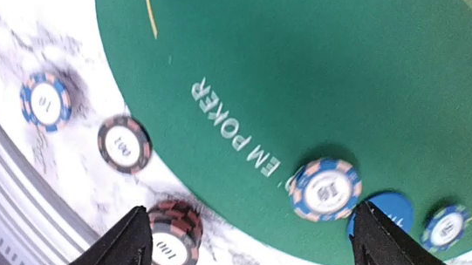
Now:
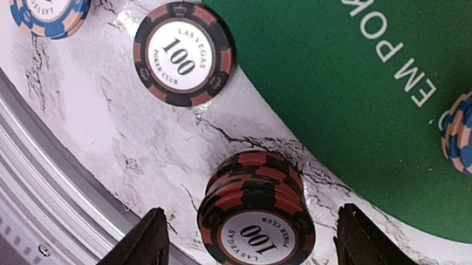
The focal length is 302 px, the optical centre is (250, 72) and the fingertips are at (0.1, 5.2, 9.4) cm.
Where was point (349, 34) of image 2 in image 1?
[214, 135]
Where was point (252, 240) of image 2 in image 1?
[163, 250]
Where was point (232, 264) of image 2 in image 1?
out of view
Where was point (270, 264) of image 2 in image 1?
out of view
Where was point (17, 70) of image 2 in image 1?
[26, 146]
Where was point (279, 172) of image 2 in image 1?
[180, 212]
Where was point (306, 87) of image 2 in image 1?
[194, 165]
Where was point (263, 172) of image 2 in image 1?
[170, 212]
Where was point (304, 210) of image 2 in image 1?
[189, 234]
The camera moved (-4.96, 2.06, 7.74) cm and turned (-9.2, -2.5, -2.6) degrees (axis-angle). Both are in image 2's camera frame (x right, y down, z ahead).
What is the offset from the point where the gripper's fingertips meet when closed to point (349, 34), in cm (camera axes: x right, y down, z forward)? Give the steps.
Same point in image 1: (214, 135)
Lens distortion: small
Without the rotation = (214, 135) rotated by (9.2, 2.5, 2.6) degrees = (226, 84)
Parallax in x = 226 - 349 = -123 px
Pixels from centre = 226 - 250 = -24 px
Depth = (focal length * move right - pixels from centre * move ahead) / parallax = (302 * (-4.96) - (-24) * 7.74) / (-123) = (-1497.92 - (-185.76)) / (-123) = -1312.16 / (-123) = 10.7 cm
Right of the camera ≈ 3.7 cm
Down from the camera ≈ -1.4 cm
From the fingertips = (right, down, depth) - fingertips = (3.7, -1.4, 10.7) - (0.1, 5.2, 9.4) = (3.6, -6.6, 1.3) cm
Between the fingers? no
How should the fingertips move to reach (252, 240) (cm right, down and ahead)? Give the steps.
Same point in image 1: (163, 250)
Lens distortion: too large to triangulate
Depth by eye ≈ 9.1 cm
Right of the camera ≈ 0.1 cm
Down from the camera ≈ 5.7 cm
From the fingertips = (right, down, depth) - fingertips = (0.1, 5.7, 9.1) - (0.1, 5.2, 9.4) = (0.0, 0.5, -0.3) cm
Between the fingers? yes
